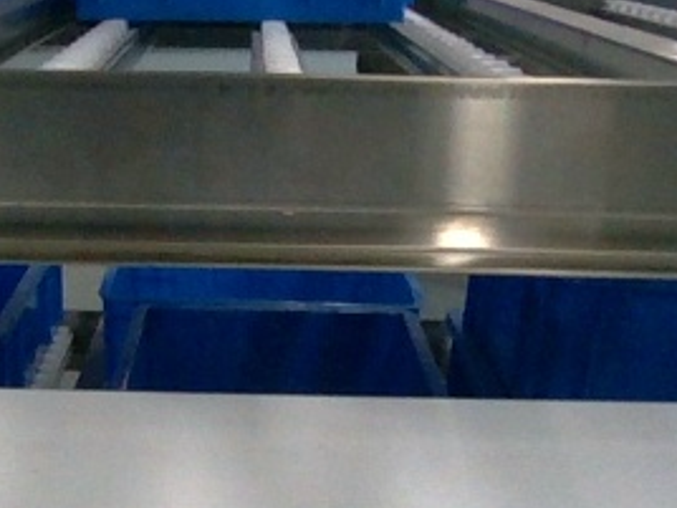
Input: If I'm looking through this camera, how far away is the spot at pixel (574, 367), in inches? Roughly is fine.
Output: It's 35 in away.
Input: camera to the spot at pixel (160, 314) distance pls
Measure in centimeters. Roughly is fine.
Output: Maybe 122 cm.
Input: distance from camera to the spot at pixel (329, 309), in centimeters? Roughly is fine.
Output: Depth: 125 cm.
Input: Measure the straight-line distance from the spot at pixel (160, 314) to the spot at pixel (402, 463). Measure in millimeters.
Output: Best guess: 739 mm.
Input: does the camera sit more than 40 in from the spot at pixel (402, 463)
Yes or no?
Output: no
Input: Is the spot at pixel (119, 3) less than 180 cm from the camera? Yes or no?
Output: yes
